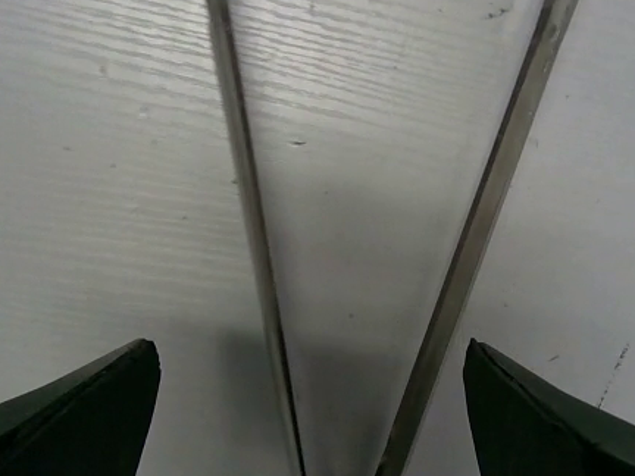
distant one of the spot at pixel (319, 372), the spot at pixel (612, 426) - The spot at pixel (319, 372)
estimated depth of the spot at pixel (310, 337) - 0.194 metres
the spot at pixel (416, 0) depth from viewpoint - 0.179 metres
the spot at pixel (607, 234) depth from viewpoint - 0.191 metres
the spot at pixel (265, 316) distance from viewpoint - 0.193 metres
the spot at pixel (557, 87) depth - 0.183 metres
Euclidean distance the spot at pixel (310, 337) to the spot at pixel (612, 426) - 0.118 metres
